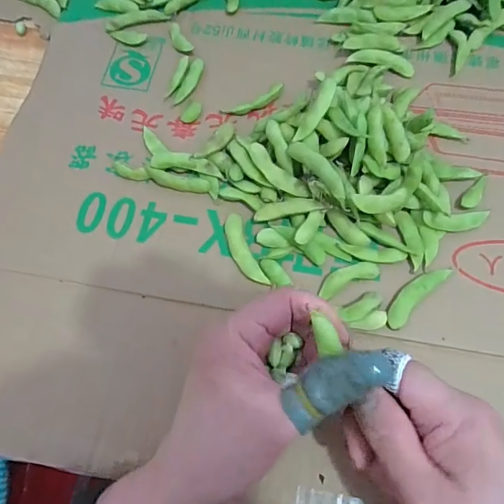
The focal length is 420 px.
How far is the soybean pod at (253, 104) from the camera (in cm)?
34.9
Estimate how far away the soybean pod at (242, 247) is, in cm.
30.1
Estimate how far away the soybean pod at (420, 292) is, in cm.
28.7
